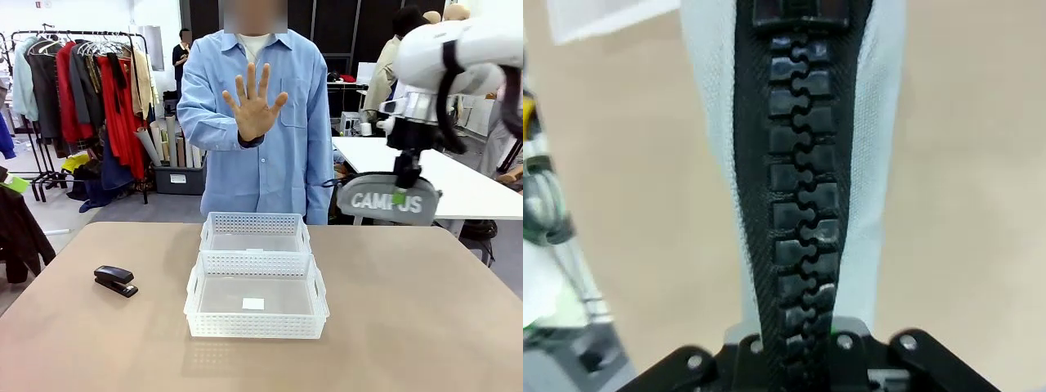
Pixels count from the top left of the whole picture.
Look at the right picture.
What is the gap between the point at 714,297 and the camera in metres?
0.446

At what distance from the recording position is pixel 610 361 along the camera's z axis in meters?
1.449

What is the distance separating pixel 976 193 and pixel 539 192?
24.17 inches

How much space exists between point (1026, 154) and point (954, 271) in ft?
0.445

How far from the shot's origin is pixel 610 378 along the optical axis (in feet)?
4.641

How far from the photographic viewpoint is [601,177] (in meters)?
0.426

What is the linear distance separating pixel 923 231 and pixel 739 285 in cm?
19.8

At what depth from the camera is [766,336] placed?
0.095 metres

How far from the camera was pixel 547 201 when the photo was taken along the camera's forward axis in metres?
0.588

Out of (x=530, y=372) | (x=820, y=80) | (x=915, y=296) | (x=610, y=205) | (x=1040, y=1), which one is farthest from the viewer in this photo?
(x=530, y=372)

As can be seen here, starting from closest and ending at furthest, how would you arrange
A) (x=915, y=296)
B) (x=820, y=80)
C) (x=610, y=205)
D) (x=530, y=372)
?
(x=820, y=80) < (x=915, y=296) < (x=610, y=205) < (x=530, y=372)

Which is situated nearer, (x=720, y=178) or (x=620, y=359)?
(x=720, y=178)

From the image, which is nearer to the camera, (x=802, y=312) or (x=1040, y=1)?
(x=802, y=312)

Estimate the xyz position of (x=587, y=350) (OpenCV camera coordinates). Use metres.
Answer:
(-0.779, 0.618, 1.448)

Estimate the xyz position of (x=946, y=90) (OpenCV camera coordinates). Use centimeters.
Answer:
(14.5, -9.3, 34.4)

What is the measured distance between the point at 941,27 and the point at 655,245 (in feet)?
1.190

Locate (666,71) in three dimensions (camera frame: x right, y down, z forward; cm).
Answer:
(-11.4, -12.0, 37.9)

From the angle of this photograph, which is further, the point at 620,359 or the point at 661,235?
the point at 620,359

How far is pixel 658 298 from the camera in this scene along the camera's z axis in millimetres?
460

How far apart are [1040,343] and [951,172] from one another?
0.246 m

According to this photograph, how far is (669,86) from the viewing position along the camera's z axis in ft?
1.258

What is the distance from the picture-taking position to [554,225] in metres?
0.586

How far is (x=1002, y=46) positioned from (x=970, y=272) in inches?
8.79
